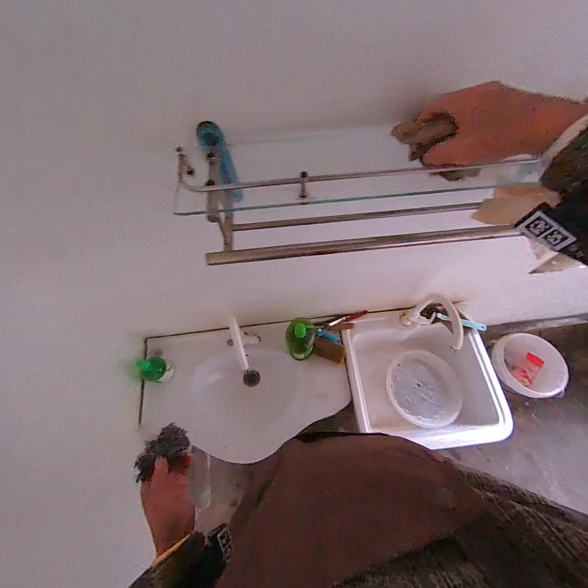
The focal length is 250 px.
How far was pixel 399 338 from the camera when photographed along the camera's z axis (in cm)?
100.7

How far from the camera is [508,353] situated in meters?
1.538

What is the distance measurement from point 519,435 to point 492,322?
0.650m

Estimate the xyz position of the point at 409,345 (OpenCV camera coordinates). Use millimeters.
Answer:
(461, 205, 1014)

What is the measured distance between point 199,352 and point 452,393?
3.275ft

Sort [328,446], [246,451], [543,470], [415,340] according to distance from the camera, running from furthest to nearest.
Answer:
[543,470]
[415,340]
[246,451]
[328,446]

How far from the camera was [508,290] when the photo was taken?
1358 mm

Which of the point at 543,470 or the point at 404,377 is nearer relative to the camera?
the point at 404,377

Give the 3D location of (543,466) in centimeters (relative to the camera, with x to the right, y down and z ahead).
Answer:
(138.5, 95.7, 141.1)

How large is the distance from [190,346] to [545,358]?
1.794 meters

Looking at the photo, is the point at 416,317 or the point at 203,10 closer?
the point at 203,10

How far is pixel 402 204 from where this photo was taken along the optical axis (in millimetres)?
456

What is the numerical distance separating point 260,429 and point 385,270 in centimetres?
74.1

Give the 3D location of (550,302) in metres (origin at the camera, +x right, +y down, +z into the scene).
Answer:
(1.236, 0.043, 1.226)

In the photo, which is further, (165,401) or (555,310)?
(555,310)

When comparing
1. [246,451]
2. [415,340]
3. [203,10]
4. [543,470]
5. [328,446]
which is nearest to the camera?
[328,446]

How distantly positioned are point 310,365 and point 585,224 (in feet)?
2.739

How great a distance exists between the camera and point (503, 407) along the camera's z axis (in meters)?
0.856

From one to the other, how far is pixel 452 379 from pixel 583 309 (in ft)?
2.397

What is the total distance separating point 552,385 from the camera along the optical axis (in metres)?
1.338

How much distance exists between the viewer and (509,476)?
1.354 m

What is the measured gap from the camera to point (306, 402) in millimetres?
921

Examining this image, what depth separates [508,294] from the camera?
1.365 meters
